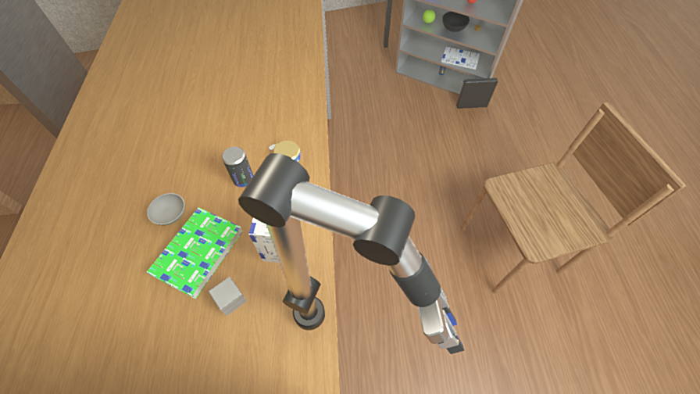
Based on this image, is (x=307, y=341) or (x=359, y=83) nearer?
(x=307, y=341)

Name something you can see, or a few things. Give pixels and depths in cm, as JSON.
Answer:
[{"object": "bowl", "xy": [166, 209], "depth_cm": 107.9}, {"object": "book", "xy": [195, 252], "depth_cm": 98.1}, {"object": "can", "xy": [237, 166], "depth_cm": 103.3}, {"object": "block", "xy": [227, 296], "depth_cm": 88.5}]

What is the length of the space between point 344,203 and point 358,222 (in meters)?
0.027

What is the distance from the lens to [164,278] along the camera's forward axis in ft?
3.096

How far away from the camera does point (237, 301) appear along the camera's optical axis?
2.947ft

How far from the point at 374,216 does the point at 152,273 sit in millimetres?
772

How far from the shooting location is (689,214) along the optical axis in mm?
2153

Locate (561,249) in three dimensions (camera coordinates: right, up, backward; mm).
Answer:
(886, -221, -1538)

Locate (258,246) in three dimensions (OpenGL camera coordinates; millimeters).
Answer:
(-226, -123, -912)

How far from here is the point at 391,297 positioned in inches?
74.66

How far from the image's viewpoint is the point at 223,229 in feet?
3.342

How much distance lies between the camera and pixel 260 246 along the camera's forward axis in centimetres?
91.1

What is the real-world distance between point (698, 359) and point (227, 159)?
7.496ft

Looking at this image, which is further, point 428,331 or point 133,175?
point 133,175

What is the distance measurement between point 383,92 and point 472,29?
71.2cm

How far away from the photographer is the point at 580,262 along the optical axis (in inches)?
78.60

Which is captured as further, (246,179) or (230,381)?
(246,179)

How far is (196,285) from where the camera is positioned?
0.933 m
